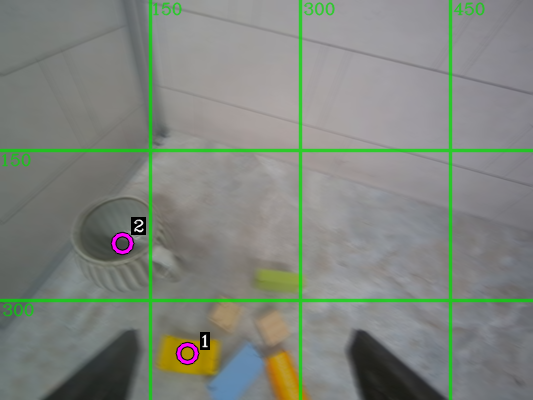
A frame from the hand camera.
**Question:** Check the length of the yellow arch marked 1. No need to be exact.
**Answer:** approx. 6 centimetres

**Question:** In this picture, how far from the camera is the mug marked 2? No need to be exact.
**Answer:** approx. 30 centimetres

